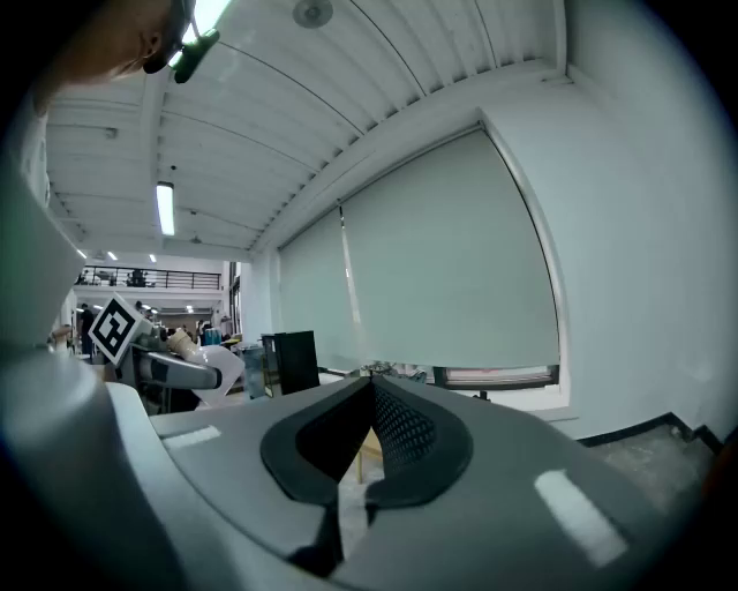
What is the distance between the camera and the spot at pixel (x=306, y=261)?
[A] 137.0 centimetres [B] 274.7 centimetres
[B] 274.7 centimetres
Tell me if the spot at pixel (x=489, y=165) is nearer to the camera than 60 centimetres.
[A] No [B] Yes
[A] No
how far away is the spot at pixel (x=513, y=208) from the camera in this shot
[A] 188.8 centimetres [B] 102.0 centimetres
[B] 102.0 centimetres
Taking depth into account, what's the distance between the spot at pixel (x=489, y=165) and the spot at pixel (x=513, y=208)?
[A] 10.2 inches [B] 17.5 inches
[B] 17.5 inches
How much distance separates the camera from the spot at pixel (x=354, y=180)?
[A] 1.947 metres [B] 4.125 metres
[A] 1.947 metres
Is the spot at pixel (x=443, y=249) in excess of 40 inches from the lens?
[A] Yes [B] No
[A] Yes
